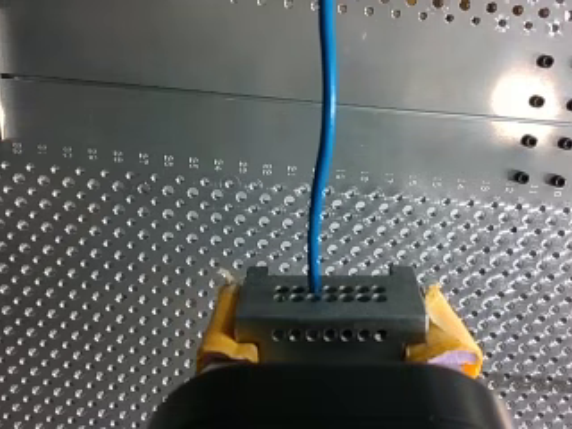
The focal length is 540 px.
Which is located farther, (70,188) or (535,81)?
(70,188)

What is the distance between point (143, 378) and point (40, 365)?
3.66 inches

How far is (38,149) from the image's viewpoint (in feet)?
1.471

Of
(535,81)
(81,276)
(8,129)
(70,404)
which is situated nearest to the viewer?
(535,81)

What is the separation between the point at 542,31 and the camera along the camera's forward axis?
1.312 feet

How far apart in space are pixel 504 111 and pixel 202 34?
241mm

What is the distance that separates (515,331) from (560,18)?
0.262 metres

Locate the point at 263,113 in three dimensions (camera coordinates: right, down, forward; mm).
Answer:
(-17, -80, 430)

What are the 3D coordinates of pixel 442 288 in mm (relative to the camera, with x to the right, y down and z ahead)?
(137, 65, 462)

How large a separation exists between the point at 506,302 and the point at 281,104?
0.853ft

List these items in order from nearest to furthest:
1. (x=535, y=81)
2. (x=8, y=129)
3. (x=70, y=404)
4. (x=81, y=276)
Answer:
(x=535, y=81) → (x=8, y=129) → (x=81, y=276) → (x=70, y=404)

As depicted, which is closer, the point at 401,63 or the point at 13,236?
the point at 401,63

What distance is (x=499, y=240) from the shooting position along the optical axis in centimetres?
45.0

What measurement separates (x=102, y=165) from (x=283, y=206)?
0.149m

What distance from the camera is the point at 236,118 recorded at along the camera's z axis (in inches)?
17.02

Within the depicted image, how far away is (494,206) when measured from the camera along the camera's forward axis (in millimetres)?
442

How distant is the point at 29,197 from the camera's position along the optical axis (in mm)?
460

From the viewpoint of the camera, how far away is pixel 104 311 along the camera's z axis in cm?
48.6

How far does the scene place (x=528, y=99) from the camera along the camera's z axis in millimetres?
414

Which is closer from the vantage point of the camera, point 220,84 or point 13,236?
point 220,84

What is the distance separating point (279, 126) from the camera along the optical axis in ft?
1.416

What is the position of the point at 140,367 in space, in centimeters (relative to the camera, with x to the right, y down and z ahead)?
(-13.3, 14.0, 50.0)

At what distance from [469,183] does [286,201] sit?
0.496 feet
